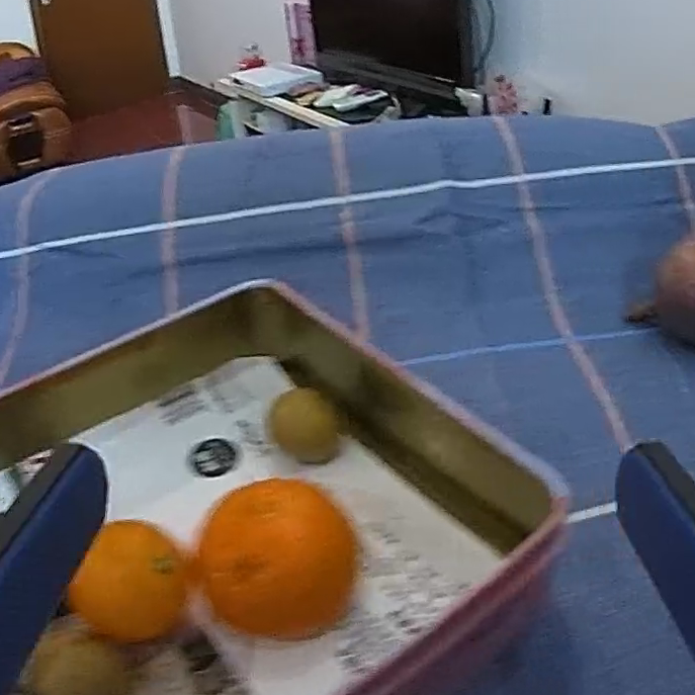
**If the gripper fingers can only open to 6 cm, is the kiwi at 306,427 too wide to fit between them? Reply YES or NO.**
NO.

**The kiwi doesn't move. Which way, right or left, does the blue checked cloth at 486,212 need to travel in the image to reach it?**
left

**For moving the blue checked cloth at 486,212 to the kiwi, state the direction in the image: up or down.**
down

